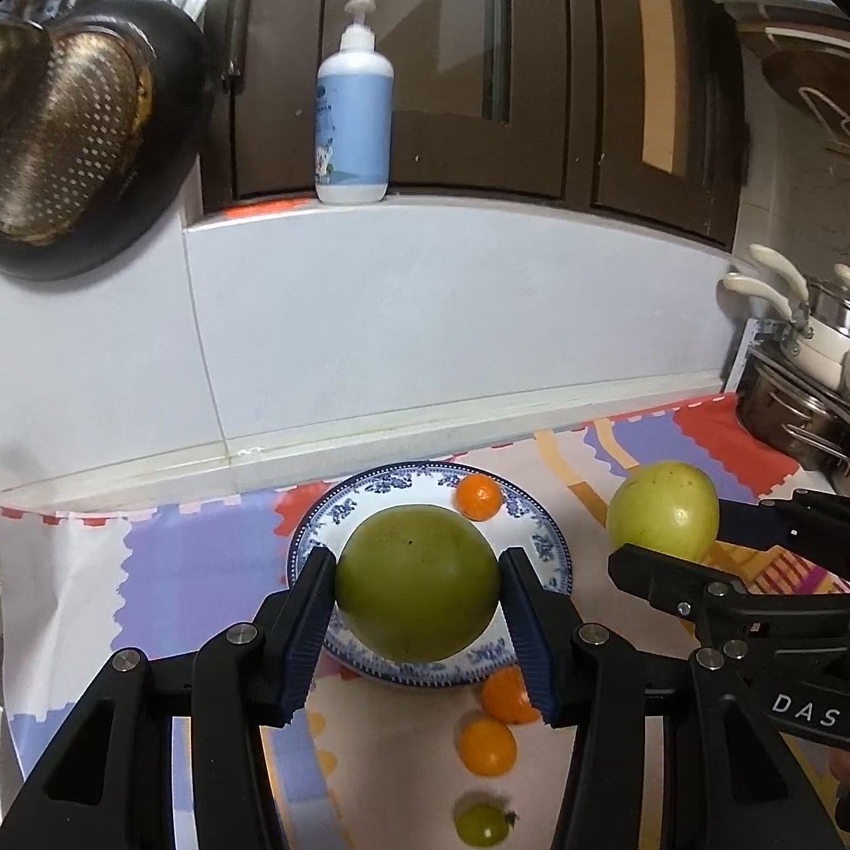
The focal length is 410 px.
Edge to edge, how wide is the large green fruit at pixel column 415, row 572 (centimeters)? The large green fruit at pixel column 415, row 572: about 4.5 centimeters.
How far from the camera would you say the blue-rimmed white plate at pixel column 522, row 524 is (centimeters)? It's roughly 34.0 centimeters from the lens.
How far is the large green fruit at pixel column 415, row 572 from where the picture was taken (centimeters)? Around 10.0 centimeters.
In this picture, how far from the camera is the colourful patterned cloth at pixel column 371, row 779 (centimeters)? I'd say 18.0 centimeters.
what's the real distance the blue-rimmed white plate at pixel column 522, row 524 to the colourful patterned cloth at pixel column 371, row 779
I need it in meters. Straight line: 0.236 meters.
